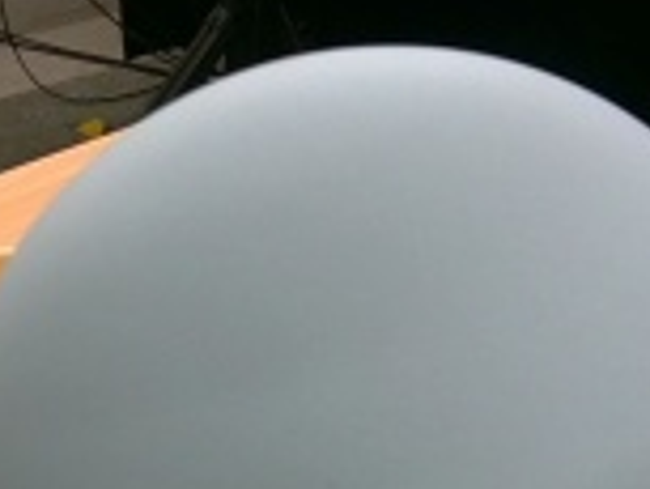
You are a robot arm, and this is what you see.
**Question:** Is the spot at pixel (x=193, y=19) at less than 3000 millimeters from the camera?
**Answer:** yes

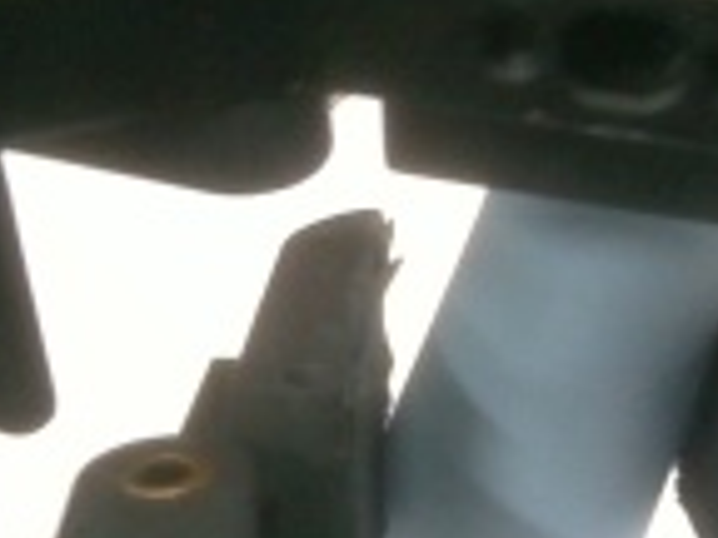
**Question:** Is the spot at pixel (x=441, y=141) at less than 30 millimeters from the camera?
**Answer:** no

